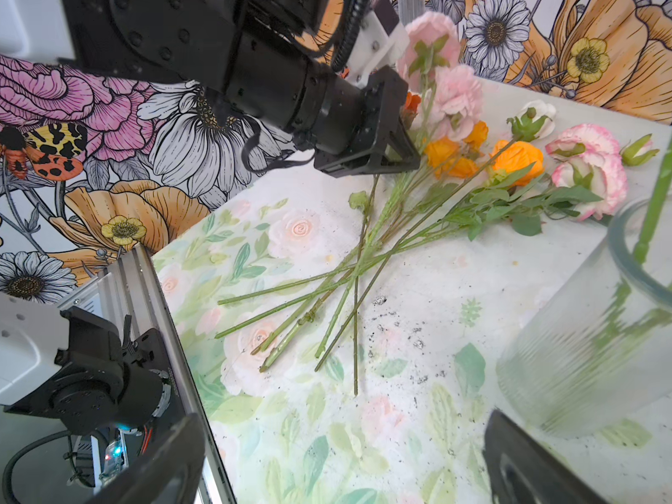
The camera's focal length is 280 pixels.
The serrated green leaf at (471, 364) appears at a camera distance of 0.30 m.
Of the vase and the pink flower at (609, 183), the shallower in depth is the vase.
Measured from the camera, the stem at (662, 189) is 0.13 m away.
